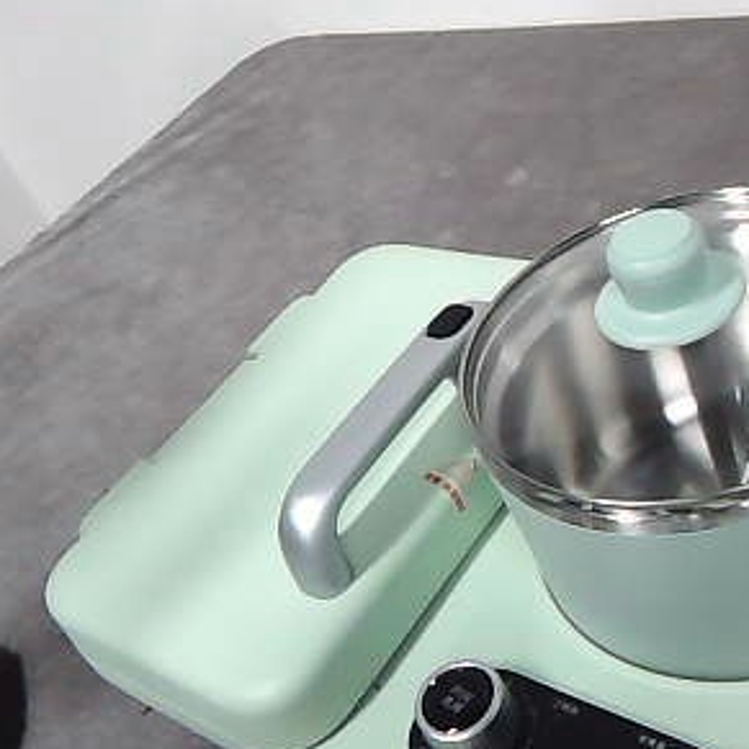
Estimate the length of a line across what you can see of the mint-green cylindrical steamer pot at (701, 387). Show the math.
Physical span ~ 16.8 cm
Opposite edges: (736, 678), (742, 189)
Span in pixels = sqrt((742 - 736)**2 + (678 - 189)**2) = 489 px
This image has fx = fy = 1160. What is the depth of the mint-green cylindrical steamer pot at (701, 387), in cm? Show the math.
Distance = focal length * physical span / span in pixels = 1160 * 16.8 / 489 = 39.9 cm
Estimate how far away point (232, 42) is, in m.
1.139
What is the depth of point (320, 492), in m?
0.430
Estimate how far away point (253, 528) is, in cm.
47.8
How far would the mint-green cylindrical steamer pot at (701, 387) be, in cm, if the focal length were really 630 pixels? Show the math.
Distance = focal length * physical span / span in pixels = 630 * 16.8 / 489 = 21.6 cm
